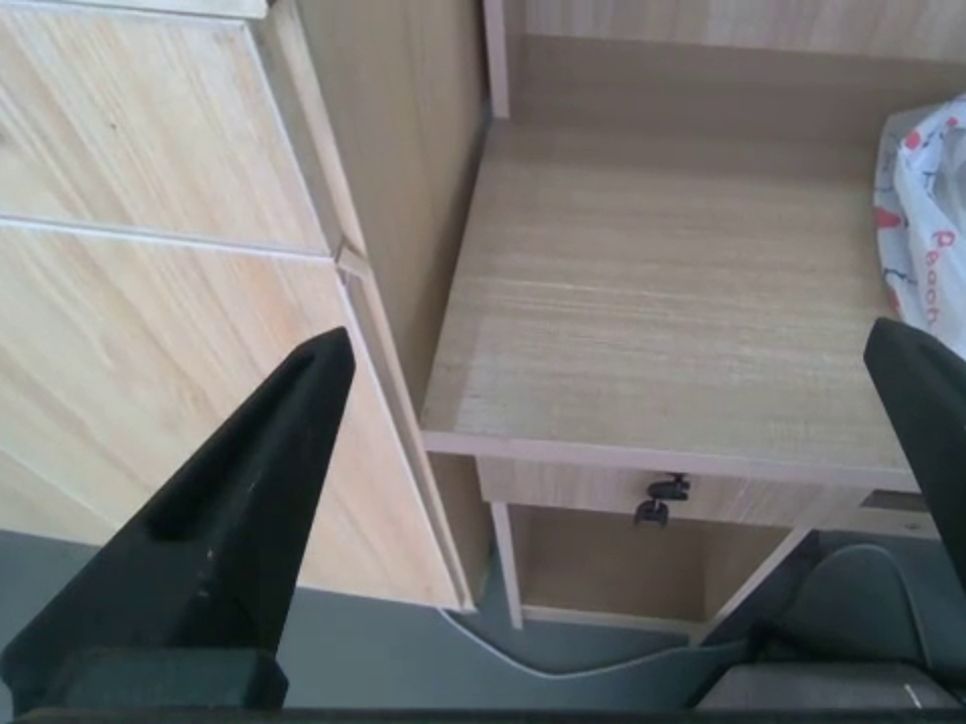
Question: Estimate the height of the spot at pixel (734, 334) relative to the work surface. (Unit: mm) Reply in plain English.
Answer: The spot at pixel (734, 334) is 0 millimetres above the work surface.

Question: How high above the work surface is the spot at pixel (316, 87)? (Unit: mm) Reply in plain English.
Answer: Relative to the work surface, the height of the spot at pixel (316, 87) is 201 millimetres.

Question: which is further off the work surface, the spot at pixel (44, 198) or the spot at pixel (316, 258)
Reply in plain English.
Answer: The one that's higher is the spot at pixel (44, 198).

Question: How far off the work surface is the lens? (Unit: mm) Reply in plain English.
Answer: The lens's height over the work surface is 378 millimetres.

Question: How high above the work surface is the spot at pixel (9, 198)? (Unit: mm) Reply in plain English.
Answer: Measured up from the work surface, the spot at pixel (9, 198) is at 125 millimetres.

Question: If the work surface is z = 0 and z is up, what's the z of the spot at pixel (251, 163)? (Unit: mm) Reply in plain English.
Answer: Measured up from the work surface, the spot at pixel (251, 163) is at 169 millimetres.

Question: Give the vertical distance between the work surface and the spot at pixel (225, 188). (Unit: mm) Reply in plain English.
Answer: Relative to the work surface, the height of the spot at pixel (225, 188) is 151 millimetres.

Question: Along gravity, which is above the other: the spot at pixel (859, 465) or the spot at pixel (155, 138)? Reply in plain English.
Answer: The one that's higher is the spot at pixel (155, 138).

